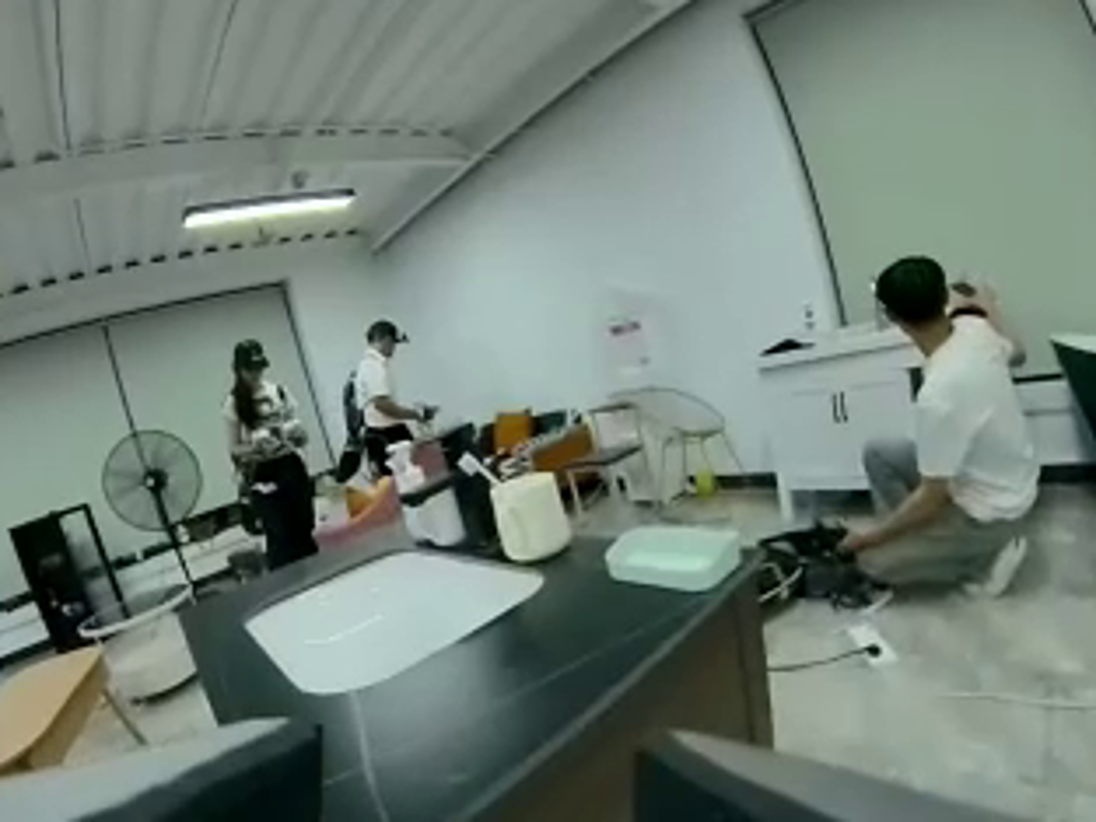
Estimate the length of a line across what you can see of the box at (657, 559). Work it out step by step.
True size ≈ 12.9 cm
Edge pixels: (607, 559), (740, 559)
Apparent size = 740 - 607 = 133 px
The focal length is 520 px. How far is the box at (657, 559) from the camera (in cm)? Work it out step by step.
Depth = focal length · true size / apparent size = 520 · 12.9 / 133 = 50.4 cm
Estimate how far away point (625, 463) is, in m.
3.429
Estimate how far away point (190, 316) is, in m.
4.311
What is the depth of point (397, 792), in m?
0.303
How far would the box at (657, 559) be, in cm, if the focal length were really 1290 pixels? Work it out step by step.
Depth = focal length · true size / apparent size = 1290 · 12.9 / 133 = 125.1 cm
